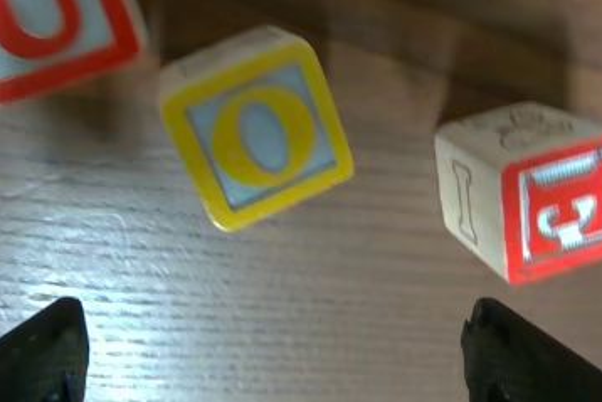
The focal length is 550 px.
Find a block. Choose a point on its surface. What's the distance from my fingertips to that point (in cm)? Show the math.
Where the fingertips would meet: pixel (266, 333), depth ≈ 9.5 cm
Block: pixel (246, 105), depth ≈ 9.9 cm
Forward = object depth − fingertip depth = 9.9 − 9.5 = 0.4 cm
Right of the fingertips ≈ -0.4 cm
Down from the fingertips ≈ -4.0 cm
Straight-line distance = √(forward² + right² + down²) = √(0.4² + (-0.4)² + (-4.0)²) = 4.0 cm
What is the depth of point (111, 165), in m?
0.13
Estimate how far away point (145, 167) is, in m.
0.13
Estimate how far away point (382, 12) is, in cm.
13.0
